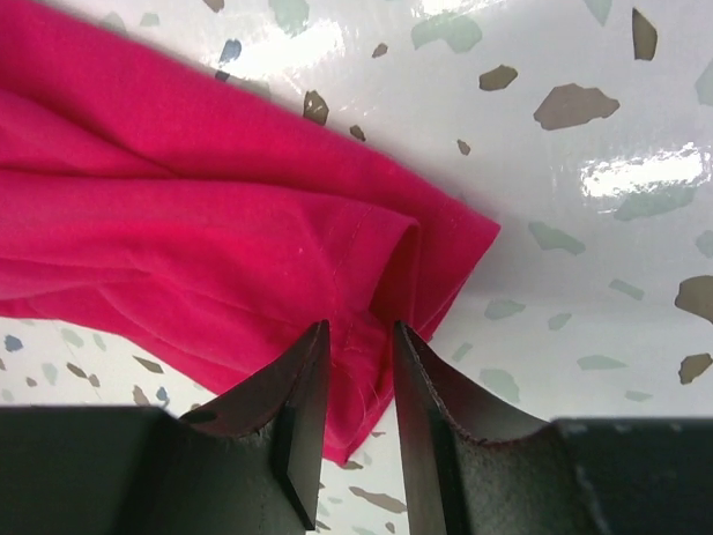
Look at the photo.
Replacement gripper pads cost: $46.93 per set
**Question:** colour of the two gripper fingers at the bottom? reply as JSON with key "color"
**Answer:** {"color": "black"}

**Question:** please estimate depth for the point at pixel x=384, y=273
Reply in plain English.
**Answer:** I'd estimate 6 inches.

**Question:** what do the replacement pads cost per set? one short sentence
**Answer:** The replacement pads cost $46.93 per set.

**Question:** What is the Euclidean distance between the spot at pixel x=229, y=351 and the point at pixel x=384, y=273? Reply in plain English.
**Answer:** The distance is about 3 inches.

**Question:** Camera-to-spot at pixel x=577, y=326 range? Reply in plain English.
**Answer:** I'd estimate 6 inches.

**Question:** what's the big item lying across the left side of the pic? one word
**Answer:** Cloth

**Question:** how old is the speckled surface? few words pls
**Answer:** Can't tell from the photo

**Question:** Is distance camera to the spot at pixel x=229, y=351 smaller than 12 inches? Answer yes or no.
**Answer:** Yes.

